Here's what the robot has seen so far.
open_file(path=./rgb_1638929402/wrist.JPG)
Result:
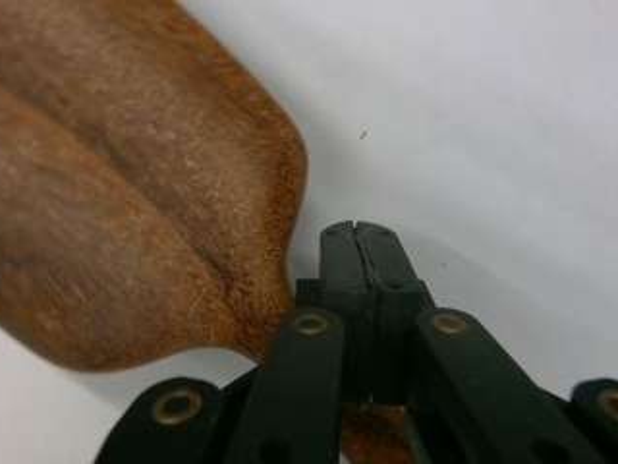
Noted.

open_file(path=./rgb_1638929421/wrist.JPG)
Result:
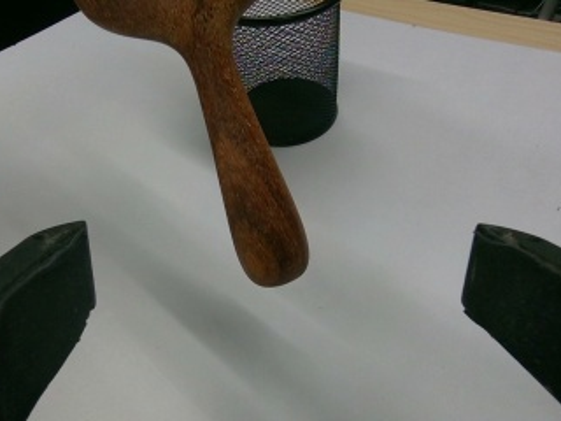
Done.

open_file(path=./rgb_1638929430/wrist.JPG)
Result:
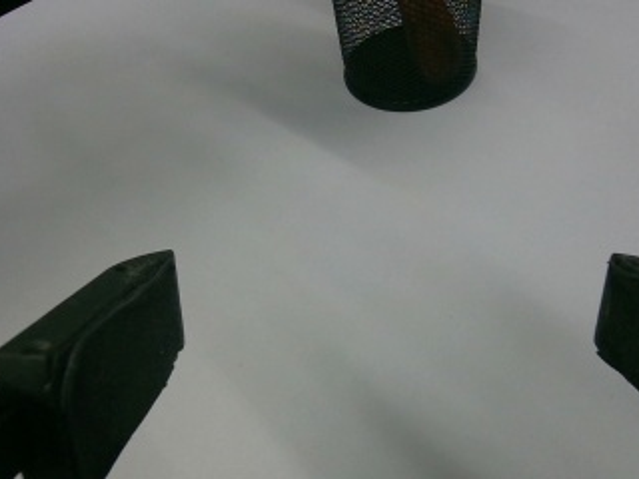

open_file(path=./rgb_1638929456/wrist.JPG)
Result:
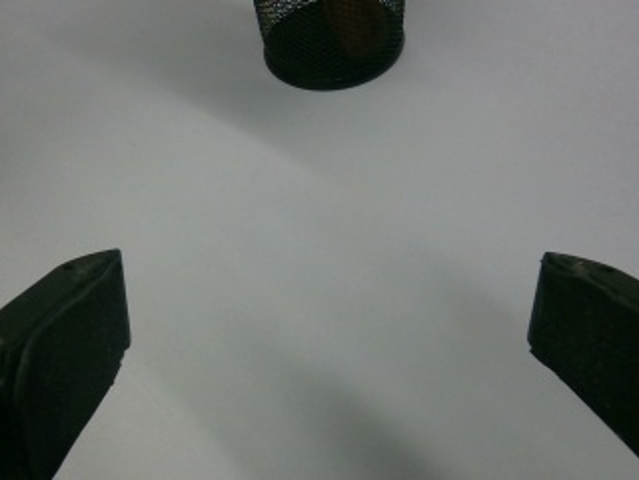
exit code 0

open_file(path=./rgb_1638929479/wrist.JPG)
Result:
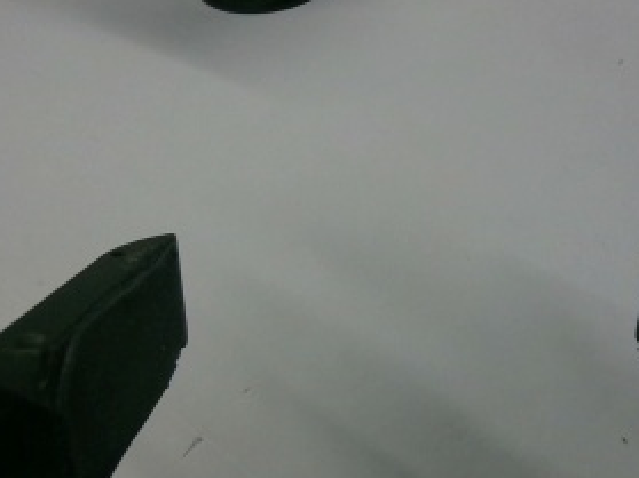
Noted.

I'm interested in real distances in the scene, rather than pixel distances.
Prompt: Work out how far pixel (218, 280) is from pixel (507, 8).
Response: Roughly 7.6 inches.

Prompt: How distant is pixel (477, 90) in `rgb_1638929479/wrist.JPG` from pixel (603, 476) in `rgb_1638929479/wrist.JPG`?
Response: Roughly 5.9 inches in a straight line.

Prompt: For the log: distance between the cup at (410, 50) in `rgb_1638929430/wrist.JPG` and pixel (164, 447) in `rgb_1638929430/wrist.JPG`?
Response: 8.5 inches

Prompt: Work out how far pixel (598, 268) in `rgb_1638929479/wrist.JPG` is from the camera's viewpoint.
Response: The depth is 5.9 inches.

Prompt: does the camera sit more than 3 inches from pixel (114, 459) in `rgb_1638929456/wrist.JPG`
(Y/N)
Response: Y

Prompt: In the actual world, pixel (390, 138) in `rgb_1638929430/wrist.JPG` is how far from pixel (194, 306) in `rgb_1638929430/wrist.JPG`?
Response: It's about 5.4 inches.

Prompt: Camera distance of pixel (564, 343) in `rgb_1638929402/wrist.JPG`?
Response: About 4.8 inches from the camera.

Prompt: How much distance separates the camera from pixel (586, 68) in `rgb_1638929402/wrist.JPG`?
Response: It's about 5.5 inches away.

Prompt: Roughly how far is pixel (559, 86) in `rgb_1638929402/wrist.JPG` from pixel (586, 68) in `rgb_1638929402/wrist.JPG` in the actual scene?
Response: Looks like 0.5 inches.

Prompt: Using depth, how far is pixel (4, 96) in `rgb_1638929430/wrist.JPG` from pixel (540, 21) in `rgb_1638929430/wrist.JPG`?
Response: About 15.6 inches, straight-line.

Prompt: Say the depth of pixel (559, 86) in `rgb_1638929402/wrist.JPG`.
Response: The depth is 5.5 inches.

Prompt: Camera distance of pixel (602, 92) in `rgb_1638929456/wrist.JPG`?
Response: Roughly 8.6 inches from the viewpoint.

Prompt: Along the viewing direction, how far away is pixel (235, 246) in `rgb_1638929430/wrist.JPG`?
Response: Around 8.7 inches.

